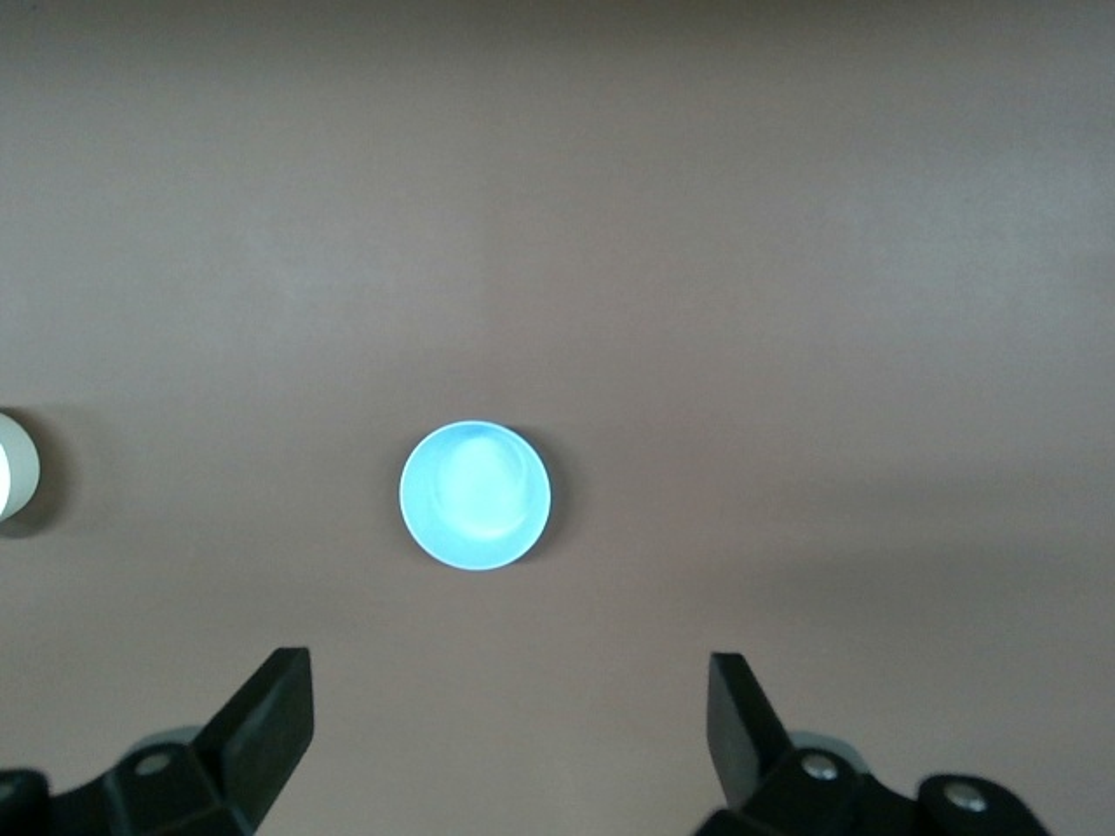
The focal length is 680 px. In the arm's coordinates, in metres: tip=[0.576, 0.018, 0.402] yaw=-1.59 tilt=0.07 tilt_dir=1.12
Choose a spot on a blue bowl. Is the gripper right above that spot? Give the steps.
Blue bowl: pixel (474, 497)
Spot straight below the gripper: (577, 450)
Gap right in the picture: about -0.088 m
Gap up in the picture: about -0.040 m
Picture right, in the arm's axes = (cos(yaw), sin(yaw)) = (cos(-1.59), sin(-1.59)) = (-0.019, -1.000)
Picture up, in the arm's axes = (-sin(yaw), cos(yaw)) = (1.000, -0.019)
Move = gap right * picture right + gap up * picture up = -0.088 * (-0.019, -1.000) + (-0.040) * (1.000, -0.019) = (-0.038, 0.089) m
Target = tip + move = (0.576, 0.018) + (-0.038, 0.089) = (0.538, 0.107) m
Length of the move = sqrt((-0.038)^2 + 0.089^2) = 0.097 m
Lined up (within 0.02 m)? 0.097 >= 0.02, so no
